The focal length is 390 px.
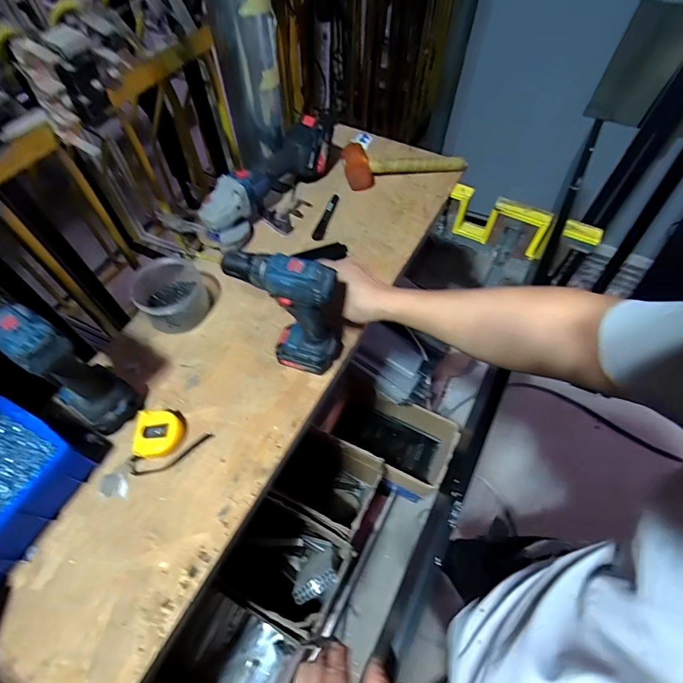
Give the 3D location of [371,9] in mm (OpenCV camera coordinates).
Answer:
(153, -1693, 2014)

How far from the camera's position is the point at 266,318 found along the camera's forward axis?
0.702 metres

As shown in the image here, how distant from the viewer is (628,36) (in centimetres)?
113.7

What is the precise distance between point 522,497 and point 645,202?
1.123 m

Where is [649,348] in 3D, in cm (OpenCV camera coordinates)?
(25.2, 0.6, 32.1)

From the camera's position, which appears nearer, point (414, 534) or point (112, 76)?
point (112, 76)

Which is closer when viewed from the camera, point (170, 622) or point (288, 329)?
point (170, 622)

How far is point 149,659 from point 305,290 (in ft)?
1.527

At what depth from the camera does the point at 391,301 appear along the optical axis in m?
0.524

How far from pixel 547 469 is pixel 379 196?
1198mm

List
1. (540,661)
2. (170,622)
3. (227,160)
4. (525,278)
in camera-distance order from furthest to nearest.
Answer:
(227,160) > (525,278) > (170,622) > (540,661)

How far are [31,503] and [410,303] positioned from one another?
1.766ft

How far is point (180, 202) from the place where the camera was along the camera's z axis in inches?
80.13

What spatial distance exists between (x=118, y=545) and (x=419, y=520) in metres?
1.046

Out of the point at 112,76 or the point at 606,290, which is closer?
the point at 112,76

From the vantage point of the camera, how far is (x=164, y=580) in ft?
1.579

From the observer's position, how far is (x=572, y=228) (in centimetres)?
83.0

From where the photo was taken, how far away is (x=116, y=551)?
49.5cm

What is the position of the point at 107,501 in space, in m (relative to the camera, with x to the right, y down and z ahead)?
(-0.324, 0.220, 0.531)

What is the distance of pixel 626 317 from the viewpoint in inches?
13.83

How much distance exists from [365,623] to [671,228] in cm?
176.7

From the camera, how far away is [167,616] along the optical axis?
0.462 m

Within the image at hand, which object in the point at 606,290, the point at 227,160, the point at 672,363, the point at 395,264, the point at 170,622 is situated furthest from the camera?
the point at 606,290
